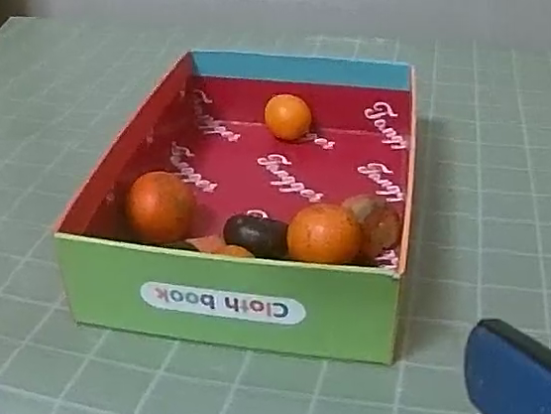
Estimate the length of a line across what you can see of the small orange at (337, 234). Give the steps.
Actual span ≈ 3.8 cm
Endpoints: (289, 231), (364, 236)
Apparent span = sqrt((364 - 289)^2 + (236 - 231)^2) = 75 px
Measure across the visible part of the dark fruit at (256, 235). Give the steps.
Actual span ≈ 3.5 cm
Endpoints: (222, 230), (287, 240)
Apparent span = sqrt((287 - 222)^2 + (240 - 230)^2) = 66 px
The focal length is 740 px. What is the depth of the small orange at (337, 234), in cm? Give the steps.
Distance = focal length * actual span / apparent span = 740 * 3.8 / 75 = 37.5 cm
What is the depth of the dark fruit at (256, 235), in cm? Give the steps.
Distance = focal length * actual span / apparent span = 740 * 3.5 / 66 = 39.2 cm
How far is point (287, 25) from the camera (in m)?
0.77
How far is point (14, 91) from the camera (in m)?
0.63
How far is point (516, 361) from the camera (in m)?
0.11
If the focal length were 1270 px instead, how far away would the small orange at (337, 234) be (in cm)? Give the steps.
Distance = focal length * actual span / apparent span = 1270 * 3.8 / 75 = 64.3 cm
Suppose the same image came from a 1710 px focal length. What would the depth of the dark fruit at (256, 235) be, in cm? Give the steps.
Distance = focal length * actual span / apparent span = 1710 * 3.5 / 66 = 90.7 cm
